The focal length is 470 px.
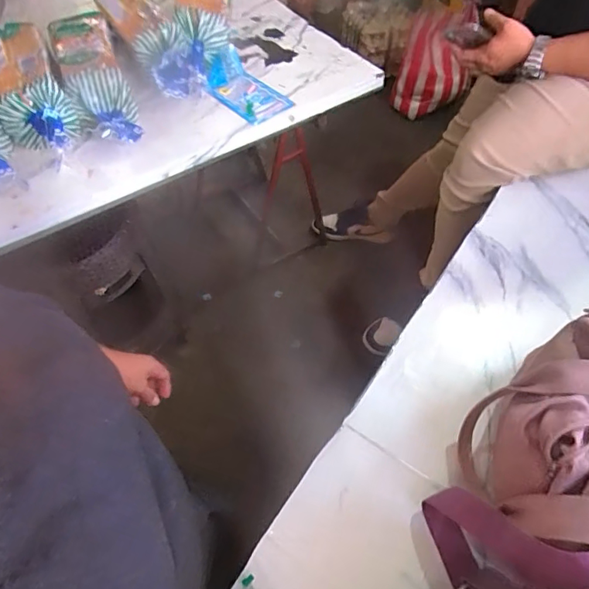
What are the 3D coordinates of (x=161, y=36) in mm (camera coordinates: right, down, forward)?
(-279, -540, 984)

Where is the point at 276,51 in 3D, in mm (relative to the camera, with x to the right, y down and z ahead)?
(-45, -594, 1149)

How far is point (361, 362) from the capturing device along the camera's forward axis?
154.9 centimetres

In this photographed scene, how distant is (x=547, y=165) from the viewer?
86.4 centimetres

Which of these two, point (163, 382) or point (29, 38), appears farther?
point (29, 38)

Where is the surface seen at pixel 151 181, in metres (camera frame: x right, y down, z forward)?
(-0.269, -0.214, 0.886)

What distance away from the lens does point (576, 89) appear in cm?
83.0

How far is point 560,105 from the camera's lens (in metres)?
0.83

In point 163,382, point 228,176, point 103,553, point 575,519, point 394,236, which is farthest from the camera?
point 228,176

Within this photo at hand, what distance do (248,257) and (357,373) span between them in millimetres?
569

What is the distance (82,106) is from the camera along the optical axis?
0.89m

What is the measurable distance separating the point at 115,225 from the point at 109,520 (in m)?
0.88

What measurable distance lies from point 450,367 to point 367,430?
0.556ft

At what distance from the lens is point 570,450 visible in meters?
0.43

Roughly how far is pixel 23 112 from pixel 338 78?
0.64 m

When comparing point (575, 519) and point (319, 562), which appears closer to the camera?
point (575, 519)

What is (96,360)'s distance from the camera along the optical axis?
29.1 centimetres

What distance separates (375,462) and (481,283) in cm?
35.5

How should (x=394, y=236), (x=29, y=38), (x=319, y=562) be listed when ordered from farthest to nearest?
1. (x=394, y=236)
2. (x=29, y=38)
3. (x=319, y=562)

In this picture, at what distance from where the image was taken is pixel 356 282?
5.320ft

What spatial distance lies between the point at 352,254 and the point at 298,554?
120.3cm

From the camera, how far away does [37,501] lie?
0.683 ft

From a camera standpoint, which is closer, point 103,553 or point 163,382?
point 103,553
